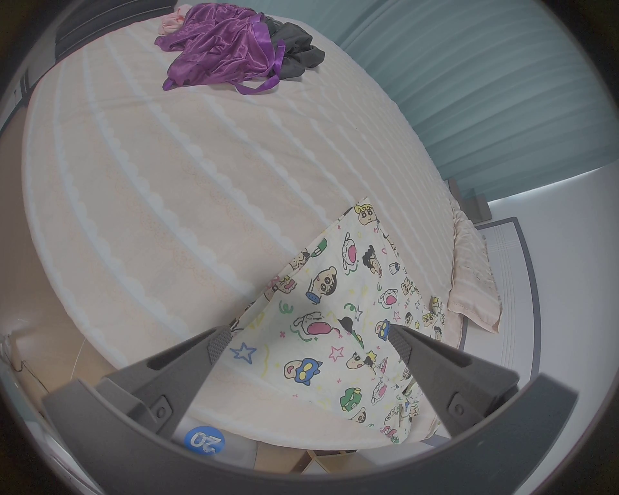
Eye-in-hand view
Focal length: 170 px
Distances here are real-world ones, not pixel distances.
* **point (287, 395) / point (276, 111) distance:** 45.1 cm.
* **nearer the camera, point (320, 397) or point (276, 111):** Point (320, 397).
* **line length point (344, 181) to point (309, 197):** 9.8 cm.
